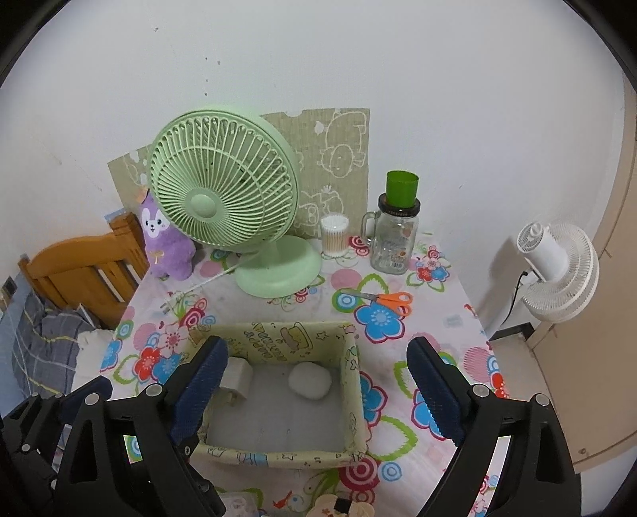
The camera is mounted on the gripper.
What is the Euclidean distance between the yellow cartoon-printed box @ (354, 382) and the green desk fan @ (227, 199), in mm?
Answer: 234 mm
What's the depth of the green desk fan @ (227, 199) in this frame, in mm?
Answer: 253 mm
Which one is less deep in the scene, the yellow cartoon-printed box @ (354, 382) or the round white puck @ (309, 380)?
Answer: the yellow cartoon-printed box
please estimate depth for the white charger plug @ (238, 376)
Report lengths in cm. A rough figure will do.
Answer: 27 cm
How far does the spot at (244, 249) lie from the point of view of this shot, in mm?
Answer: 345 mm
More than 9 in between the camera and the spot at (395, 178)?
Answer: yes
